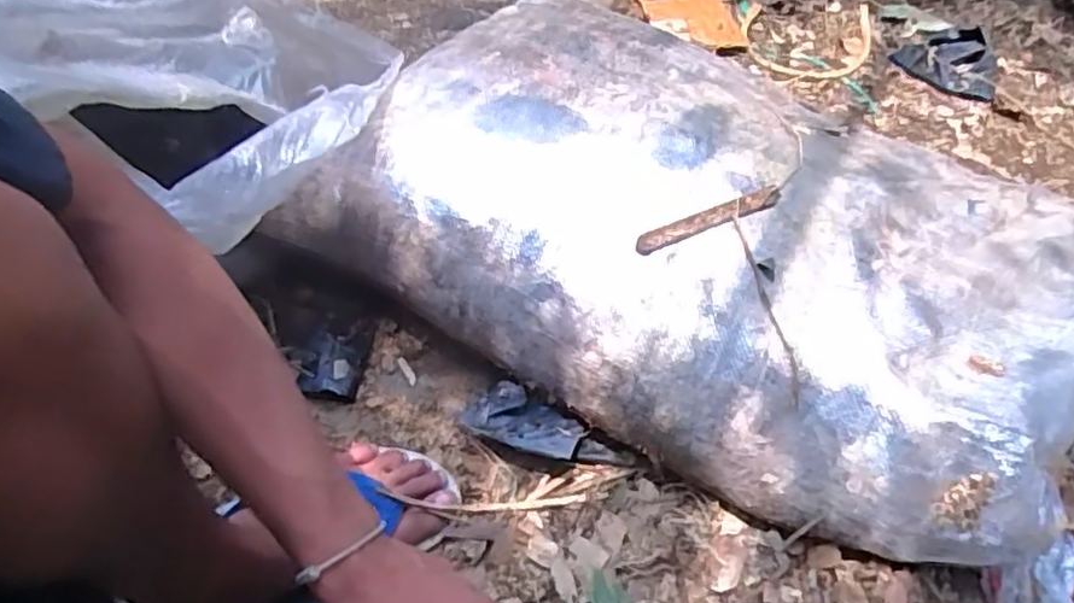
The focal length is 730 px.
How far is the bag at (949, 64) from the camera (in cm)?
113.8
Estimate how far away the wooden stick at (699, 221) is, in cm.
64.0
